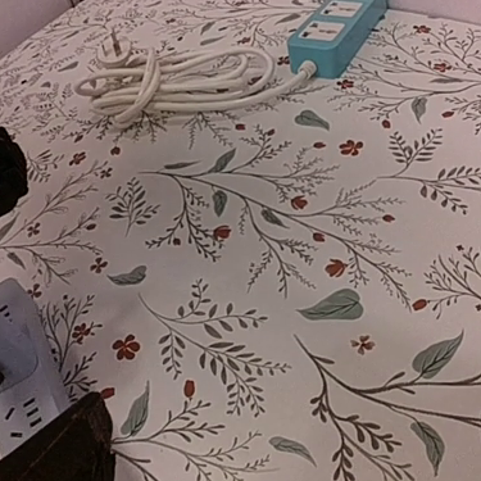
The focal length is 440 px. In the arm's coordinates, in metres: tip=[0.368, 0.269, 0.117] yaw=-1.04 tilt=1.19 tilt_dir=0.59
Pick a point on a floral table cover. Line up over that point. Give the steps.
Floral table cover: at (296, 286)
Spot straight below the gripper: (332, 472)
Gap right in the image ~ -0.015 m
Gap up in the image ~ 0.104 m
Image right, in the arm's axes = (cos(yaw), sin(yaw)) = (cos(-1.04), sin(-1.04)) = (0.506, -0.862)
Image up, in the arm's axes = (-sin(yaw), cos(yaw)) = (0.862, 0.506)
Move = gap right * image right + gap up * image up = -0.015 * (0.506, -0.862) + 0.104 * (0.862, 0.506) = (0.082, 0.066) m
New position = tip + move = (0.368, 0.269) + (0.082, 0.066) = (0.450, 0.335) m
Length of the move = sqrt(0.082**2 + 0.066**2) = 0.105 m
Lined up to begin with (within 0.02 m)? 0.105 >= 0.02, so no
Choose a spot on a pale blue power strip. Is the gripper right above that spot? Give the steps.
Pale blue power strip: at (329, 40)
Spot straight below the gripper: (332, 472)
Gap right in the image ~ 0.023 m
Gap up in the image ~ 0.319 m
Image right, in the arm's axes = (cos(yaw), sin(yaw)) = (cos(-1.04), sin(-1.04)) = (0.506, -0.862)
Image up, in the arm's axes = (-sin(yaw), cos(yaw)) = (0.862, 0.506)
Move = gap right * image right + gap up * image up = 0.023 * (0.506, -0.862) + 0.319 * (0.862, 0.506) = (0.287, 0.142) m
New position = tip + move = (0.368, 0.269) + (0.287, 0.142) = (0.655, 0.411) m
Length of the move = sqrt(0.287**2 + 0.142**2) = 0.320 m
Lined up (within 0.02 m)? 0.320 >= 0.02, so no
